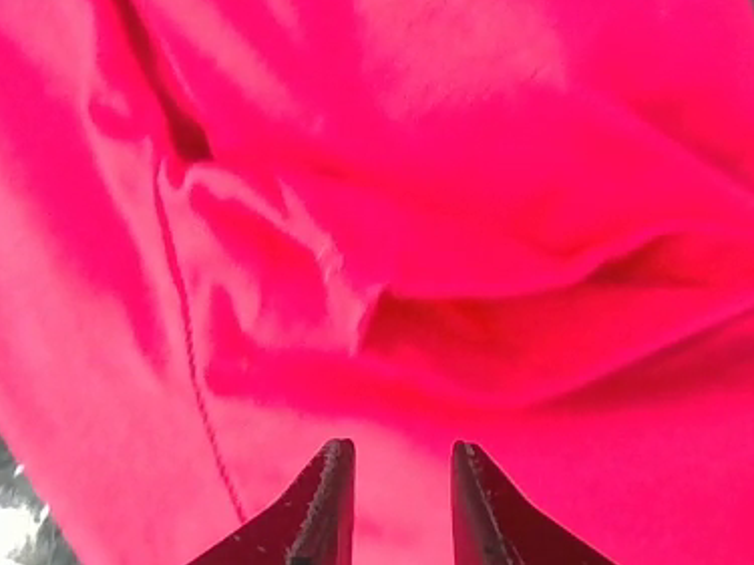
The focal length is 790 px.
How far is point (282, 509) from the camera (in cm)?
10.8
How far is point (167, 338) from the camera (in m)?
0.180
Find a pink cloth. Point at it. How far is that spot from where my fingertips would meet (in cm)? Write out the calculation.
Where the fingertips would meet: at (400, 459), depth ≈ 14.9 cm
Pink cloth: at (248, 165), depth ≈ 17.1 cm
Forward = object depth − fingertip depth = 17.1 − 14.9 = 2.2 cm
Right of the fingertips ≈ -3.3 cm
Down from the fingertips ≈ -6.1 cm
Straight-line distance = √(forward² + right² + down²) = √(2.2² + (-3.3)² + (-6.1)²) = 7.3 cm
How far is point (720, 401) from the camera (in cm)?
16.8
